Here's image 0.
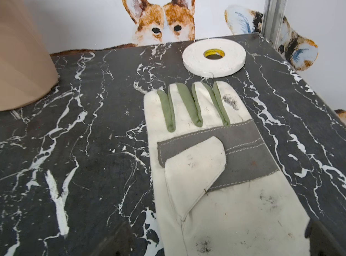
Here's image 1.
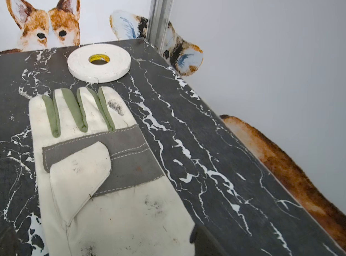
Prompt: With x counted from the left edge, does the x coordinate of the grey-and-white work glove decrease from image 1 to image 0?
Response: no

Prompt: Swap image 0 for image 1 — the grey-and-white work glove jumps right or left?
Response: left

